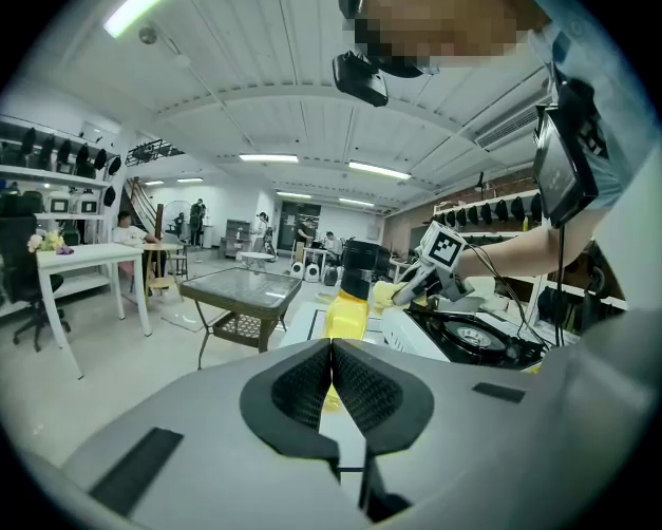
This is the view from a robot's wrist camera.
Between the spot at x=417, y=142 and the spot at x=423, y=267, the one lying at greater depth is the spot at x=417, y=142.
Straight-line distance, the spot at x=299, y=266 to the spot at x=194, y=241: 12 ft.
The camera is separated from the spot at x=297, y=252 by 13 ft.
